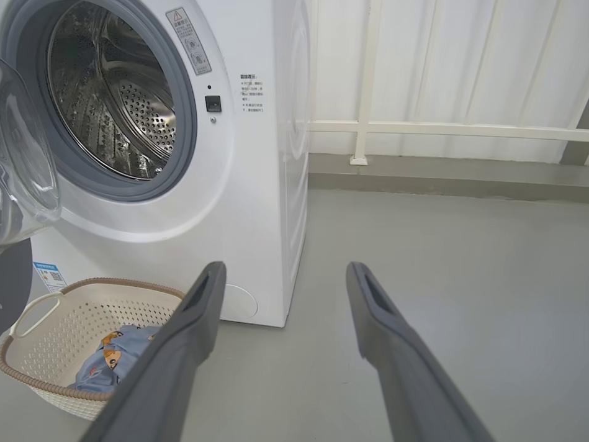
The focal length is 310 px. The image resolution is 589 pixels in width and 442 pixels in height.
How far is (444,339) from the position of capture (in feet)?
2.037

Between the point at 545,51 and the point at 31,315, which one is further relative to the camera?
the point at 545,51

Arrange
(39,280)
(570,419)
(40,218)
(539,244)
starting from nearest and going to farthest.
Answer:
(40,218), (570,419), (39,280), (539,244)

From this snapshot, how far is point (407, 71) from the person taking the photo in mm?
1117

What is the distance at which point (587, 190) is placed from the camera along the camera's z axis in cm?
107.6

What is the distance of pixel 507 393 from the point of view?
0.524m

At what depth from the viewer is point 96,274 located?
617 millimetres

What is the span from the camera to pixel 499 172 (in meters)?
1.188

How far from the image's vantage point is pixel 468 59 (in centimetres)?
106.5

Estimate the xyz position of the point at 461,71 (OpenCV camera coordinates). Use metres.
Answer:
(0.574, -0.515, 1.089)

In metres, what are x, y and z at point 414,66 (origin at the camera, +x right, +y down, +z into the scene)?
(0.418, -0.541, 1.104)

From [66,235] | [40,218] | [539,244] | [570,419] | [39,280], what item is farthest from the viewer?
[539,244]

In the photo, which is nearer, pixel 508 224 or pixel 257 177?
pixel 257 177

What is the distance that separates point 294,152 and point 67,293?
50.5 cm

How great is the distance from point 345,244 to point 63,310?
2.277 ft

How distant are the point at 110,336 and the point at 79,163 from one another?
310 mm

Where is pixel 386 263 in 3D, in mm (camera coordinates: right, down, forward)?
(242, 113, 836)

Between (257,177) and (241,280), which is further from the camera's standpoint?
(241,280)

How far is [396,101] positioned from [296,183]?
754mm

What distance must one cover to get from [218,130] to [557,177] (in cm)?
126.5

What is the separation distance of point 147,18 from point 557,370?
86.0cm

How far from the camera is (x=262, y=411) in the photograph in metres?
0.493

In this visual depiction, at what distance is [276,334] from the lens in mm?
625
